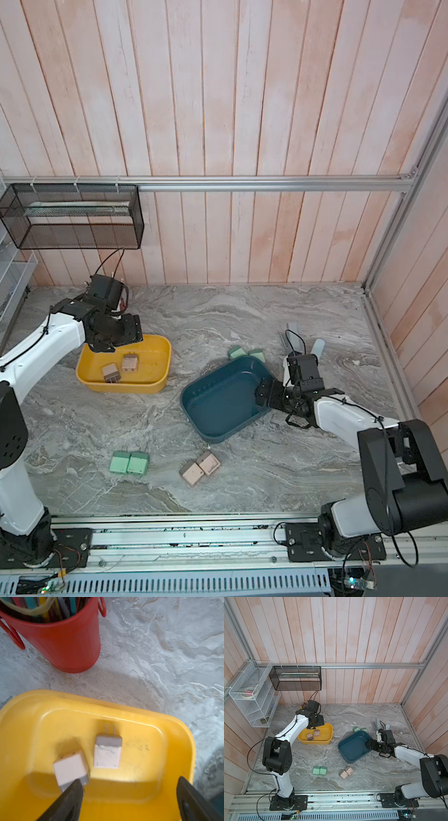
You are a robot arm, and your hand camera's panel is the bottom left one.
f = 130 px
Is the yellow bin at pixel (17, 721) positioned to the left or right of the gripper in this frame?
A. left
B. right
A
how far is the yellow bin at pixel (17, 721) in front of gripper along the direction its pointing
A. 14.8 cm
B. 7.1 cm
B
